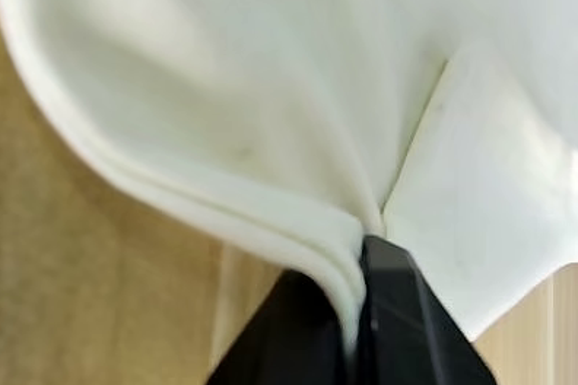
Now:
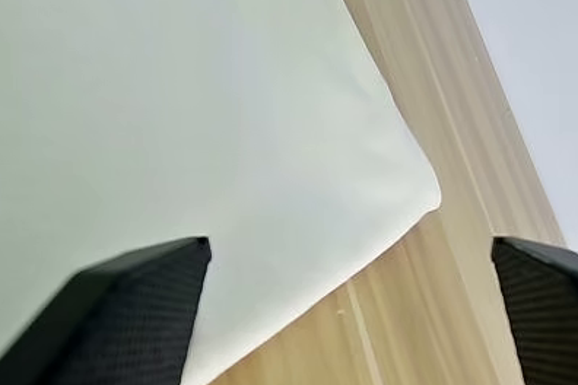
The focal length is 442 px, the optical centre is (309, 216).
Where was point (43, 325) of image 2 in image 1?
on the gripper
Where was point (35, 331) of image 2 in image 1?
on the gripper
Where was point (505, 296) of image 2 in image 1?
on the gripper
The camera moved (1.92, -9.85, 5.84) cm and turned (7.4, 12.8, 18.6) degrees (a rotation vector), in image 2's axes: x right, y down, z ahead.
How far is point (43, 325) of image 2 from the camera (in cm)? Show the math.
In image 1: it moves with the camera, so can't triangulate
Estimated depth ≈ 6.6 cm
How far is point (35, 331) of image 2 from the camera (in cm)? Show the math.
In image 1: it moves with the camera, so can't triangulate
Estimated depth ≈ 6.5 cm
